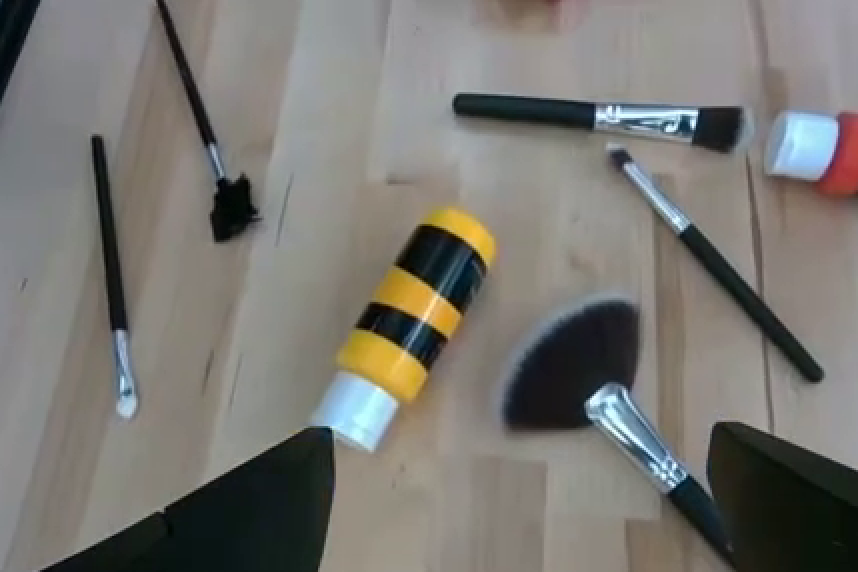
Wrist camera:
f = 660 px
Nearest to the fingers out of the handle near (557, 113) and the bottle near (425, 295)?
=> bottle
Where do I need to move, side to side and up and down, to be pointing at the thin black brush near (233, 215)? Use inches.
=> left: 4.7, then up: 0.4
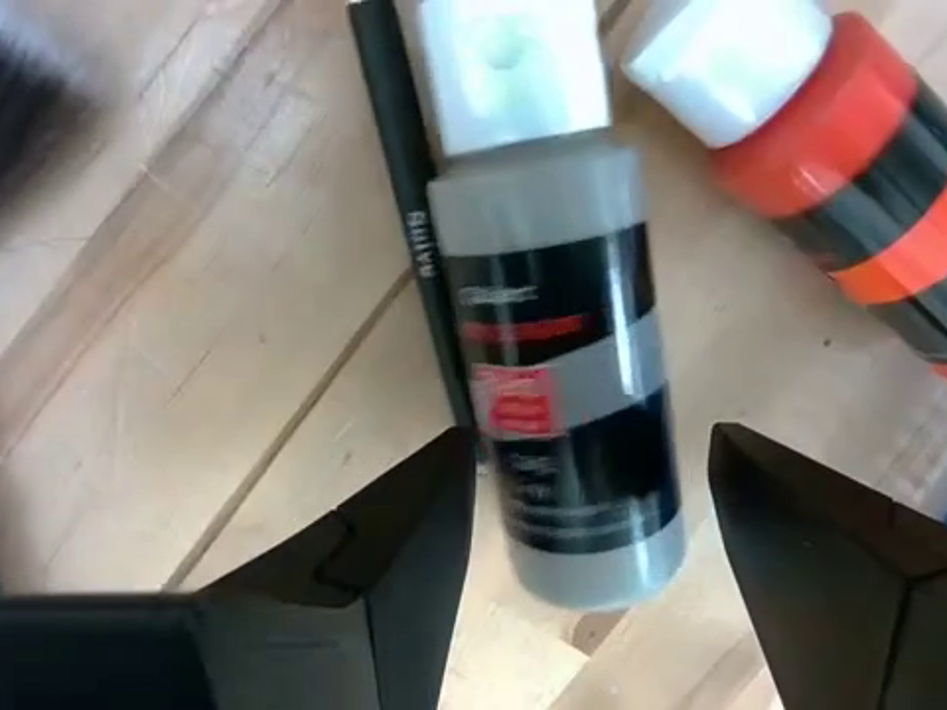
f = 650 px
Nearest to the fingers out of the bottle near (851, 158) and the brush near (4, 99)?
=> bottle
